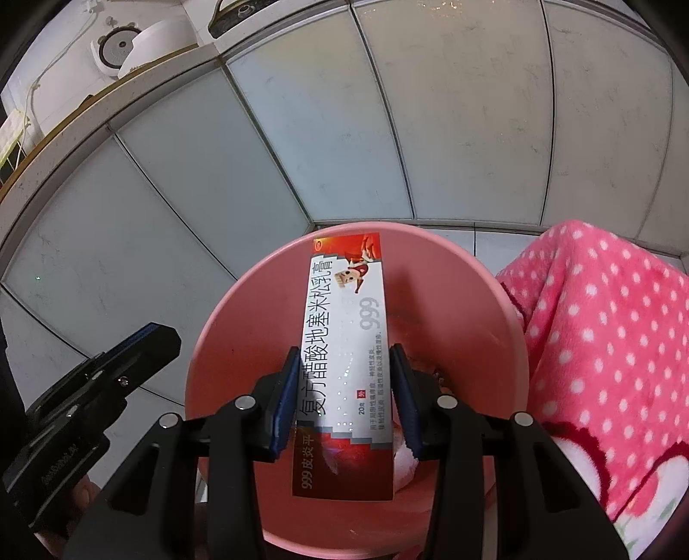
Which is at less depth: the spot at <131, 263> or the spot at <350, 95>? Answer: spot at <131, 263>
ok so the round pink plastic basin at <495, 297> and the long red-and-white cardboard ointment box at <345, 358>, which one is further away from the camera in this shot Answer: round pink plastic basin
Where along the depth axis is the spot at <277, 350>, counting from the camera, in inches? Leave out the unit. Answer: 9.7
